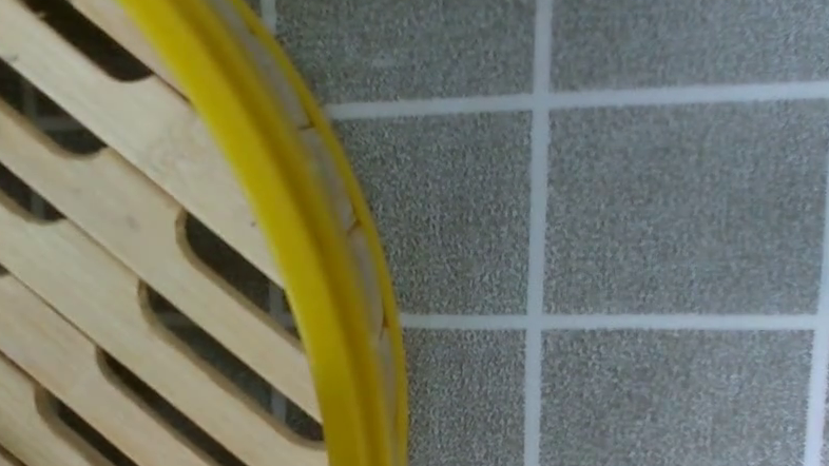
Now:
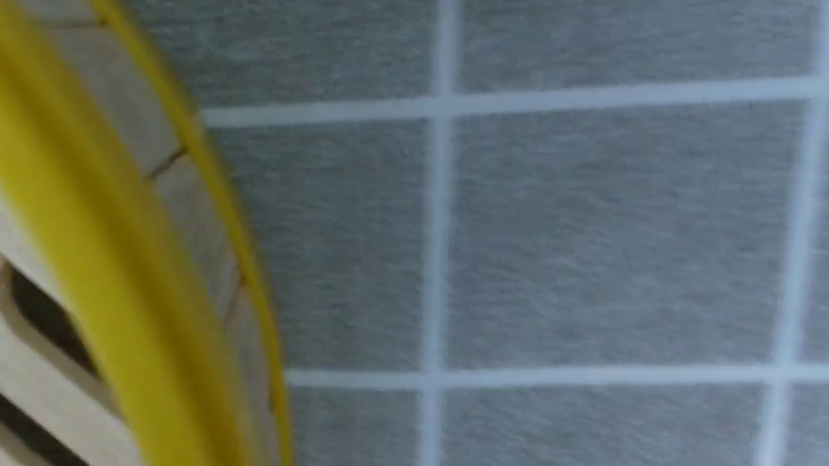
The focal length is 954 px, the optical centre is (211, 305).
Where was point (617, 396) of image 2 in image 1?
[685, 339]
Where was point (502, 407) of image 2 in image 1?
[589, 348]
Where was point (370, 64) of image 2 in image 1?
[483, 71]
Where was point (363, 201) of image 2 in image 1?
[476, 178]
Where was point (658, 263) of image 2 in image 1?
[716, 226]
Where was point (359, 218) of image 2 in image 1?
[472, 192]
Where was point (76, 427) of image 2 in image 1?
[253, 333]
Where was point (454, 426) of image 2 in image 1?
[549, 364]
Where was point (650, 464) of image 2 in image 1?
[715, 397]
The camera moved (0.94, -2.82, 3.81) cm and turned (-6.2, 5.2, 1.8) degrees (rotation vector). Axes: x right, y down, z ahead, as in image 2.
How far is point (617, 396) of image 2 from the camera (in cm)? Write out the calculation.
In image 1: (685, 339)
Lens distortion: small
With the camera's turn undone = (685, 339) rotated by (6.2, -5.2, -1.8) degrees = (582, 223)
Disparity in y = 223 - 396 = -173 px
Pixels from centre = 223 - 305 = -82 px
Depth = (focal length * move down - pixels from centre * move ahead) / disparity = (954 * (-2.82) - (-82) * 3.81) / (-173) = (-2690.28 - (-312.42)) / (-173) = -2377.86 / (-173) = 13.7 cm
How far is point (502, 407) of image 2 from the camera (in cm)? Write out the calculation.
In image 1: (589, 348)
Lens distortion: small
With the camera's turn undone = (589, 348) rotated by (6.2, -5.2, -1.8) degrees = (492, 235)
Disparity in y = 235 - 407 = -172 px
Pixels from centre = 235 - 305 = -70 px
Depth = (focal length * move down - pixels from centre * move ahead) / disparity = (954 * (-2.82) - (-70) * 3.81) / (-172) = (-2690.28 - (-266.7)) / (-172) = -2423.58 / (-172) = 14.1 cm
